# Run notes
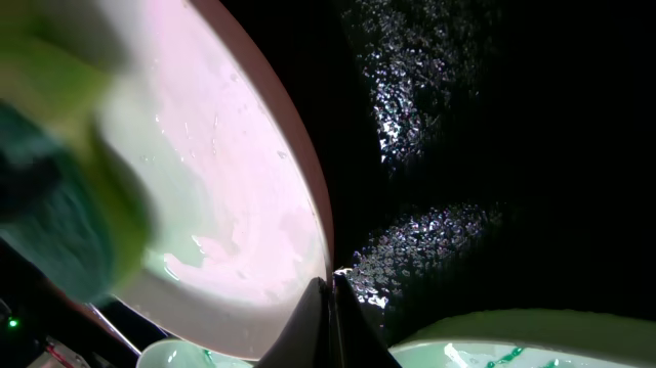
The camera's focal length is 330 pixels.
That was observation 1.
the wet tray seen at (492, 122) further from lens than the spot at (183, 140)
No
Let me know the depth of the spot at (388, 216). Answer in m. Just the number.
0.102
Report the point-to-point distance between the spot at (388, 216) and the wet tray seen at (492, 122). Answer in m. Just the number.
0.040
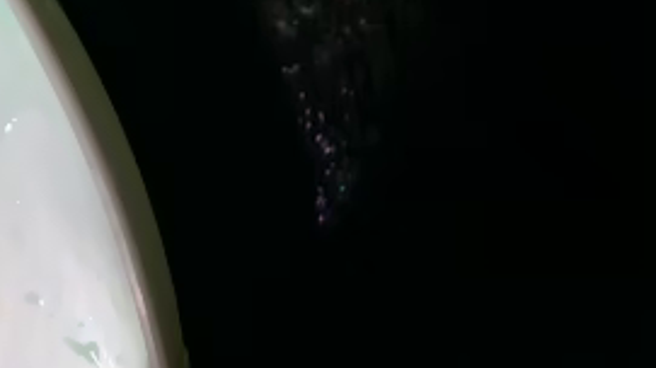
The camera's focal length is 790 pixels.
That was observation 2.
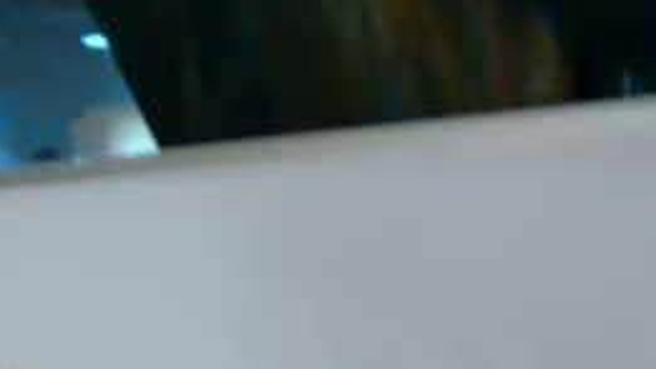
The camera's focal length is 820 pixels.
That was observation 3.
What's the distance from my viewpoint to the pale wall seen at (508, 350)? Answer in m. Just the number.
0.622
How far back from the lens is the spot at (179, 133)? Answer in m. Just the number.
0.807
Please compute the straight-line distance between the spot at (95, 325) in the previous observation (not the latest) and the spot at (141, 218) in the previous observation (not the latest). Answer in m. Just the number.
0.016
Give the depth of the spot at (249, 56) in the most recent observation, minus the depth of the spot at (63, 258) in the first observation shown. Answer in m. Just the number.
0.636
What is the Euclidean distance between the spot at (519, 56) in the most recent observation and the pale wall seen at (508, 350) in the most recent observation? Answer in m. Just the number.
0.237
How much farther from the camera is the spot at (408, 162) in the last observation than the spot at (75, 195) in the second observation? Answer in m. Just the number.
0.566
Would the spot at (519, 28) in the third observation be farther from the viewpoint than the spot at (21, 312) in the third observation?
No
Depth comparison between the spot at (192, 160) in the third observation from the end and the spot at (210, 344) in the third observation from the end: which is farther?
spot at (210, 344) in the third observation from the end
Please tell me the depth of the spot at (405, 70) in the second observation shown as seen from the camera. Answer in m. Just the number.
0.086
